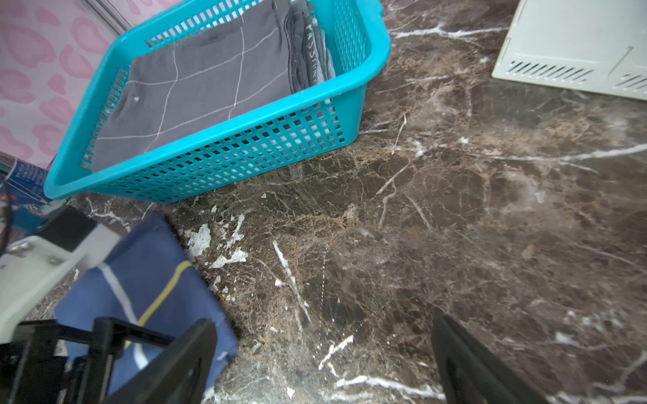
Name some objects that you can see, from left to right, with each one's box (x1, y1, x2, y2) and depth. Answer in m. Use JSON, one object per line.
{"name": "turquoise plastic basket", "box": [44, 0, 391, 203], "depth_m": 0.203}
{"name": "gray folded cloth", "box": [91, 0, 308, 172], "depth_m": 0.279}
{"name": "gray folded cloth", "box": [286, 13, 310, 92], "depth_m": 0.272}
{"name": "gray folded cloth", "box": [312, 16, 336, 81], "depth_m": 0.289}

